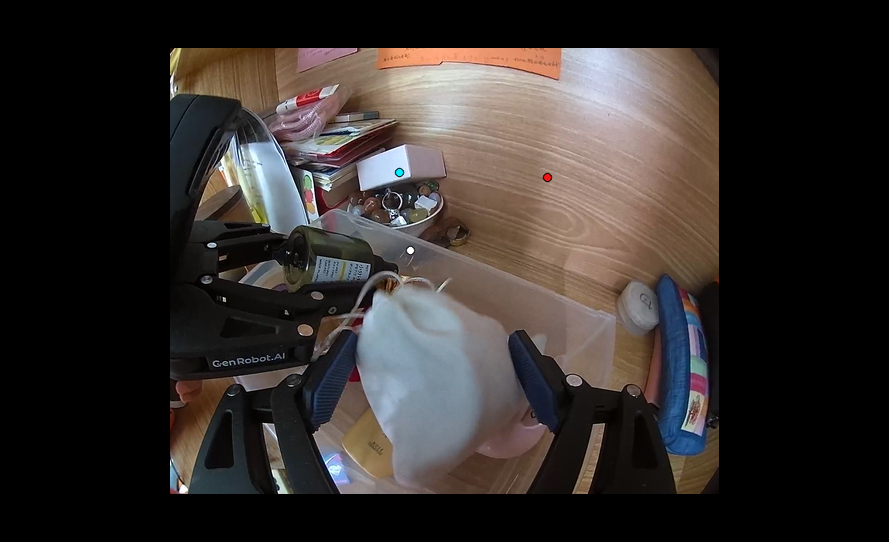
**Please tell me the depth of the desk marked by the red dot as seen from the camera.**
0.210 m

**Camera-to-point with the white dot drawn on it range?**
0.178 m

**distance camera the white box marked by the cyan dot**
0.203 m

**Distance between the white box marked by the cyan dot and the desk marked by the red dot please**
0.152 m

